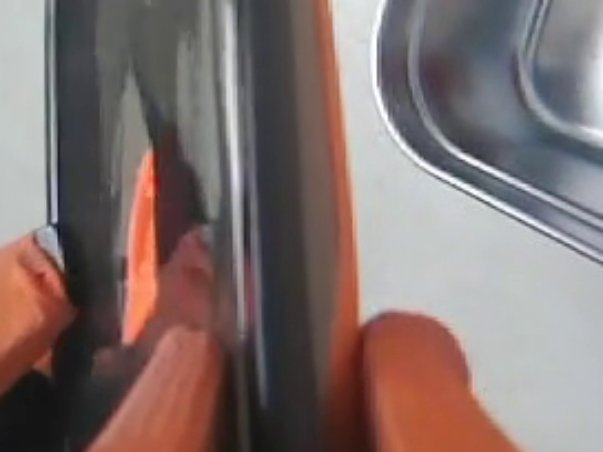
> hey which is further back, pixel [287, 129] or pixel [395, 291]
pixel [395, 291]
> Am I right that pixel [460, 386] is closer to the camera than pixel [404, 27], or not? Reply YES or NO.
YES
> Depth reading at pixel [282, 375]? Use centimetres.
9.6
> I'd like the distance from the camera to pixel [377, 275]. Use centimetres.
42.6
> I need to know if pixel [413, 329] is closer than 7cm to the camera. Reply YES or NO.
NO
